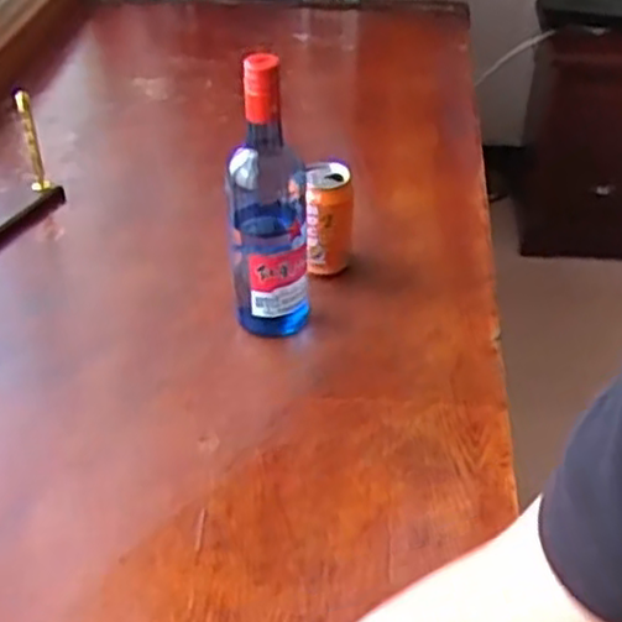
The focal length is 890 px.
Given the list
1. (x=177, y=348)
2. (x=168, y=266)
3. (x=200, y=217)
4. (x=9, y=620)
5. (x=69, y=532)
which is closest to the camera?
(x=9, y=620)

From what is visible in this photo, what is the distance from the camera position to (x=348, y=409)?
33.02 inches

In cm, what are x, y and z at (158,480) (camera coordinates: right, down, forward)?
(-13.4, 14.9, 77.9)

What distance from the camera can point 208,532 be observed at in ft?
2.38

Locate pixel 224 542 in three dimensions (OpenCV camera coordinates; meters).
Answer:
(-0.070, 0.187, 0.716)

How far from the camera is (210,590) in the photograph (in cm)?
68.1

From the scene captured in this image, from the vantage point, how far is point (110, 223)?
1121mm

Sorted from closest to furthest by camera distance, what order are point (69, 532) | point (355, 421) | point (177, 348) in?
point (69, 532) < point (355, 421) < point (177, 348)

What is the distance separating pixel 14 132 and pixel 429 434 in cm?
83.7

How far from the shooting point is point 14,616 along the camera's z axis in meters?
0.66

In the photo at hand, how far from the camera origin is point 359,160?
113.8 cm

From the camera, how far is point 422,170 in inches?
46.38

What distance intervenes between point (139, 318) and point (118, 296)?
0.05 metres

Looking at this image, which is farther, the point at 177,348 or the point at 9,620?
the point at 177,348

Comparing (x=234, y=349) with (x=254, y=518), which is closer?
(x=254, y=518)

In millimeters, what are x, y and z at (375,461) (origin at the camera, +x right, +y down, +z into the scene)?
(56, 132, 781)

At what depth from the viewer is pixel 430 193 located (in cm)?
112.9

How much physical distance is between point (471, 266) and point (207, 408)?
36.8 cm

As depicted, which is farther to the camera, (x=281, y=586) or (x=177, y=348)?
(x=177, y=348)

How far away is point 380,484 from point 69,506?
265mm

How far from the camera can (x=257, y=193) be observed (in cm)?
86.0

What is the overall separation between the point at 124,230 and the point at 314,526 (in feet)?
1.68

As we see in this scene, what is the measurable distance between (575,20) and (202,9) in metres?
1.01
